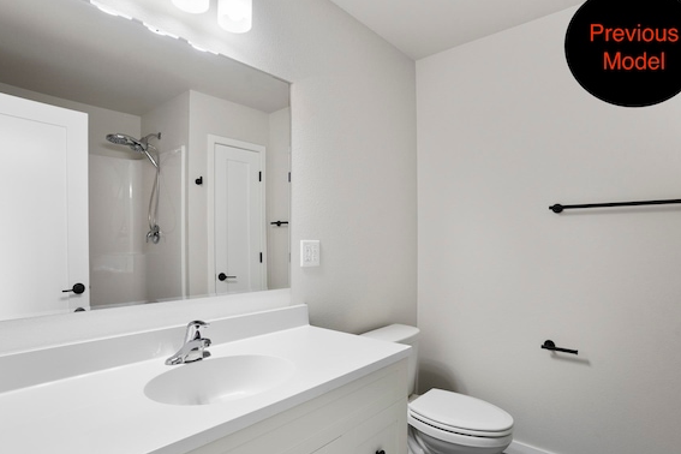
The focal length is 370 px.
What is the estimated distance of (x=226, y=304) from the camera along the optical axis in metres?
1.32

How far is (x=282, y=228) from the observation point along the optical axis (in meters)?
1.53

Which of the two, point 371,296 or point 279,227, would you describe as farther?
point 371,296

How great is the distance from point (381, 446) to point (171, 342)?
70 centimetres

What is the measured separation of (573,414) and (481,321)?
0.58 metres

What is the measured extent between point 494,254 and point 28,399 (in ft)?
6.53

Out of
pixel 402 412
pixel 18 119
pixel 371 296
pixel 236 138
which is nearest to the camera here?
pixel 18 119

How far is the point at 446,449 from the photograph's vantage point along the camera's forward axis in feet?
4.79

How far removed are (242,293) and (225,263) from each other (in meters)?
0.13

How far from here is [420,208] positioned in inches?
91.8

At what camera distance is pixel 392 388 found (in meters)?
1.14

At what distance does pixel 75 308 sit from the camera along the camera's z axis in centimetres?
98

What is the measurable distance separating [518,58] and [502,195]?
717 millimetres

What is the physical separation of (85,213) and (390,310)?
1.55 m

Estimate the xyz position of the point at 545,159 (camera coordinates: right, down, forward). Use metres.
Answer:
(1.03, -0.34, 1.90)

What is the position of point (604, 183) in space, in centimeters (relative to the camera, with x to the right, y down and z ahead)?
(122, -20, 175)

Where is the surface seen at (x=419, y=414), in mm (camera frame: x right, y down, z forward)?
(326, 778, 1529)

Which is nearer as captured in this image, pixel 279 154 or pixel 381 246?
pixel 279 154

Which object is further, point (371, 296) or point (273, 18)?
point (371, 296)

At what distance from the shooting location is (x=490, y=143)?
2.07 metres

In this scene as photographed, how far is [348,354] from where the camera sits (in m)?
1.10

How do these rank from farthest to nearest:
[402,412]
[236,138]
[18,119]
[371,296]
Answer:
1. [371,296]
2. [236,138]
3. [402,412]
4. [18,119]

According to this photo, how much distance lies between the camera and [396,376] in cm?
116
